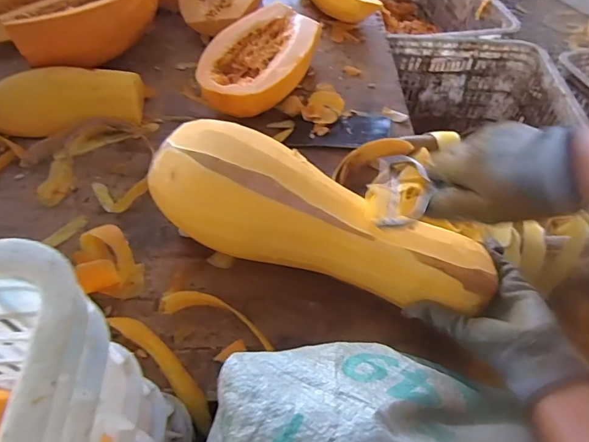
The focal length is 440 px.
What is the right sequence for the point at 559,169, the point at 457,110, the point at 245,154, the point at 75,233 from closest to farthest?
the point at 559,169 → the point at 245,154 → the point at 75,233 → the point at 457,110

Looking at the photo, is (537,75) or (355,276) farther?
(537,75)

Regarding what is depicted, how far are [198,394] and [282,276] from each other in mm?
155

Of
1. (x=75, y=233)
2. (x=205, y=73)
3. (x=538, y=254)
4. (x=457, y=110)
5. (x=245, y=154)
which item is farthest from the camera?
(x=457, y=110)

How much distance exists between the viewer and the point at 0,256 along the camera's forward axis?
224 mm

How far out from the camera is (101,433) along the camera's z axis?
0.270m

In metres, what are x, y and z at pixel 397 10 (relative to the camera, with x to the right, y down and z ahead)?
(0.300, -0.613, 1.258)

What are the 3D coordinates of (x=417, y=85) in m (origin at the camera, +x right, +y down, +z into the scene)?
(0.274, -0.301, 0.959)

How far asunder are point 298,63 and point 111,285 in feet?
1.321

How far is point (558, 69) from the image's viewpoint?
0.843 m

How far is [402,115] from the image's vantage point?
707 millimetres

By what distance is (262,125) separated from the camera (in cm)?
69.6

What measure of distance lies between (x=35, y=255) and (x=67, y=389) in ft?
0.218

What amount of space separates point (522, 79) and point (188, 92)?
697 mm

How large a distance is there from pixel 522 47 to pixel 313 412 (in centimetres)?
88.3

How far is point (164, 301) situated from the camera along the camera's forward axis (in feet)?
1.621

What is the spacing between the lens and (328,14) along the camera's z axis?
862 millimetres

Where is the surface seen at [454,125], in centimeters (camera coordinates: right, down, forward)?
(38.2, -22.9, 102.3)

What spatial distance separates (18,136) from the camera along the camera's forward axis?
26.70 inches

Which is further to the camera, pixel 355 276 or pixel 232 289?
pixel 232 289

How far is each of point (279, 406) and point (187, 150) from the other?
0.276 m

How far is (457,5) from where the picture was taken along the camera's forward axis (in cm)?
114.8

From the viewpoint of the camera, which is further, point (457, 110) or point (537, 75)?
point (457, 110)
